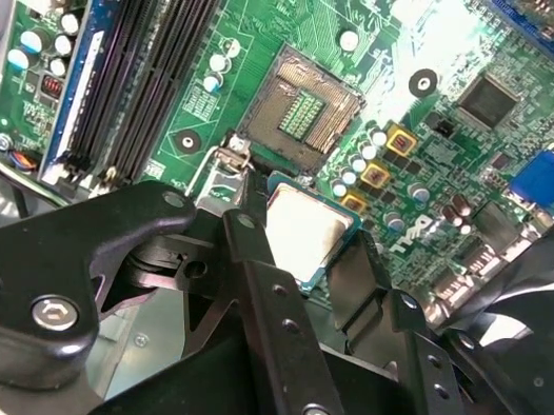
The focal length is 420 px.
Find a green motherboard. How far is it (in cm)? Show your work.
Location: (467, 100)
Endpoints: (204, 41), (514, 174)
Size in pixels = √((514 − 204)² + (174 − 41)²) = 337 px
Actual size ≈ 15.5 cm
Depth = focal length × actual size / size in pixels = 420 × 15.5 / 337 = 19.3 cm
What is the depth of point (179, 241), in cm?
10.6
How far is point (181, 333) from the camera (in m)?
0.185
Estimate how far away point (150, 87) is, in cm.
17.3
